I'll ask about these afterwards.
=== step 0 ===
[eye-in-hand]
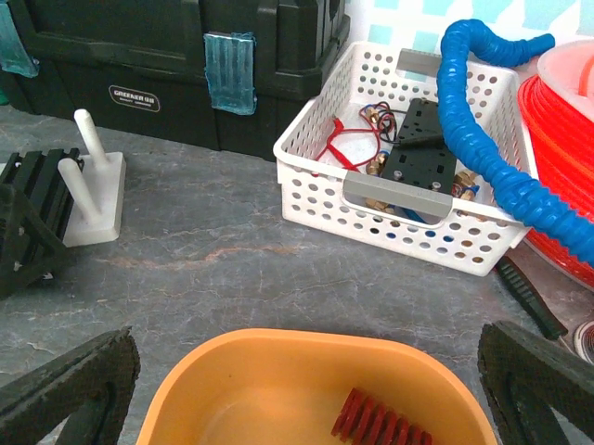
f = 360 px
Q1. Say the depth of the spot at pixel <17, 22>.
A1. 13.8 inches.

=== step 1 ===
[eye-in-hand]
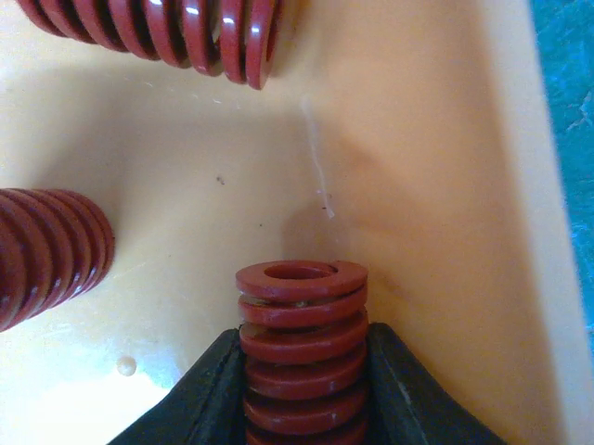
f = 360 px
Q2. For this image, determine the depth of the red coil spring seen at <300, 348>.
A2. 2.9 inches.

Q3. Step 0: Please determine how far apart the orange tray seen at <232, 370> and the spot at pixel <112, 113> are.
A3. 13.6 inches.

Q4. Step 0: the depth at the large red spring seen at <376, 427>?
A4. 7.7 inches.

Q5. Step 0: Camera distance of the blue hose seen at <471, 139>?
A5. 10.6 inches.

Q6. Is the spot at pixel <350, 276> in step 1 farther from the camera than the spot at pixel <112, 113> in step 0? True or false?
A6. False.

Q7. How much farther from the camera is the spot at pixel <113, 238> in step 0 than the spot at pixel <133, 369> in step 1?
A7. 8.4 inches.

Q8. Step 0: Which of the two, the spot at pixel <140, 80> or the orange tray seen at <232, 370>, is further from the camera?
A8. The spot at pixel <140, 80>.

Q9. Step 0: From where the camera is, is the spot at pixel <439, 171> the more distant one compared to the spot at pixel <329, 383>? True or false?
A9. True.

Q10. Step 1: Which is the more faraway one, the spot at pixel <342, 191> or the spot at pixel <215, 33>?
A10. The spot at pixel <342, 191>.

